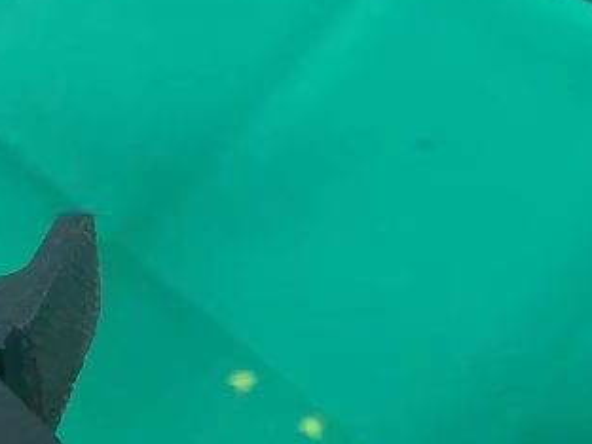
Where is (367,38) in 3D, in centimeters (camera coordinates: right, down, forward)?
(5.4, -13.9, 62.2)

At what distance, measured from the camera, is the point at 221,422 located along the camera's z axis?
57.4 cm

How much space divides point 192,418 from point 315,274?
132 mm

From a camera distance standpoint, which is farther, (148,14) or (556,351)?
(148,14)

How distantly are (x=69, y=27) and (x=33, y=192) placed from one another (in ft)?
0.514

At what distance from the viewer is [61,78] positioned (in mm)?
726

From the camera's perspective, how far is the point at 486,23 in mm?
590

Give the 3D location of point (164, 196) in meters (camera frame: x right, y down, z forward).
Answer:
(-0.102, -0.020, 0.647)

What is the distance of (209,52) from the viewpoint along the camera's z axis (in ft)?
2.220

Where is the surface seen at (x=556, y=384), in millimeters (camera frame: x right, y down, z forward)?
(159, 99, 504)

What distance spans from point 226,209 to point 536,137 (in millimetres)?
230

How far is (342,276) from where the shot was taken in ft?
1.879

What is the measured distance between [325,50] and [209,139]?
0.113 m

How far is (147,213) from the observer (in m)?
0.648

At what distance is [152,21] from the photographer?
27.89 inches

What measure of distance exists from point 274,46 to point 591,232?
28.4cm

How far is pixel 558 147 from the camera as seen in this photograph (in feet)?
1.788

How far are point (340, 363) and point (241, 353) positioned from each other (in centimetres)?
7.3

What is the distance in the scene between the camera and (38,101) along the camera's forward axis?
728mm
